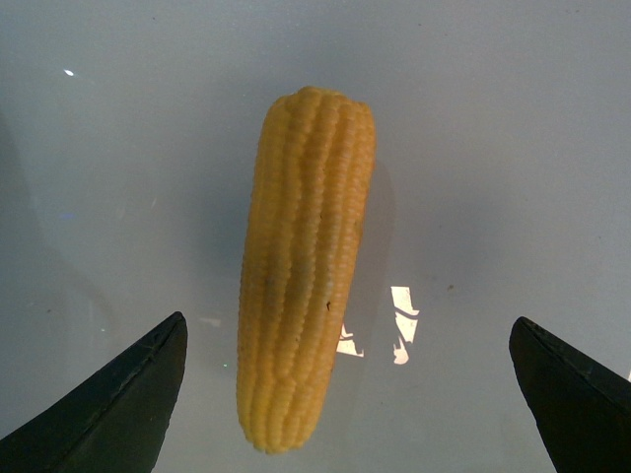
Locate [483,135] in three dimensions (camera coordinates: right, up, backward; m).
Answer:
(0.080, 0.051, -0.187)

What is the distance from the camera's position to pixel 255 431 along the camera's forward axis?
16.3 cm

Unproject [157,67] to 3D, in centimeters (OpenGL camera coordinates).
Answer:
(-8.0, 8.8, -19.7)

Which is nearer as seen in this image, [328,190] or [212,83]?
[328,190]

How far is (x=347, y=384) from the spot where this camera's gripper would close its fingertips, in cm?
11.6

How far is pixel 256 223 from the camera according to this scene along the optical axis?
0.15 meters

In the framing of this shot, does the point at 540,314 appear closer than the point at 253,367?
No

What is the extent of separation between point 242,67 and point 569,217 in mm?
176

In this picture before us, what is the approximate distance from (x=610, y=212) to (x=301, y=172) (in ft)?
0.51

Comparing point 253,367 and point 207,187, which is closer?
point 253,367

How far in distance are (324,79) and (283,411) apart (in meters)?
0.15

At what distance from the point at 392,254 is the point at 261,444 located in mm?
105

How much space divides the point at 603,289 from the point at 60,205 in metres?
0.28

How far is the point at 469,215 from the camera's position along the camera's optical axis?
0.631 feet

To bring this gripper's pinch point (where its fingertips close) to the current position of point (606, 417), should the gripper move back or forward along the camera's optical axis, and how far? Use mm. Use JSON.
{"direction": "back", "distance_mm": 29}

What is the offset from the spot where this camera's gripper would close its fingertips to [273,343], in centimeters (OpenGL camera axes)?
(-2.4, -1.7, -5.2)

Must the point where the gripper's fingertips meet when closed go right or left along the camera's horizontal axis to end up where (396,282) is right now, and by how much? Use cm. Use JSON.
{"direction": "right", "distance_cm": 3.3}

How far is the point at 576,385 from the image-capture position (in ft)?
0.25

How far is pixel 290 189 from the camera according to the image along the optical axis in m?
0.14

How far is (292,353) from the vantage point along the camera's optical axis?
15.3 cm

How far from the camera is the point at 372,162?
0.500 ft

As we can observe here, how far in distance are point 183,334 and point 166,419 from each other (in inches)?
0.78

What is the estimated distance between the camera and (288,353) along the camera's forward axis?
6.01 inches

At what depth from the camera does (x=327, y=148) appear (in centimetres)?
14.2

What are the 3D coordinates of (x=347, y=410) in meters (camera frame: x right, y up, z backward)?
(0.017, -0.088, -0.204)
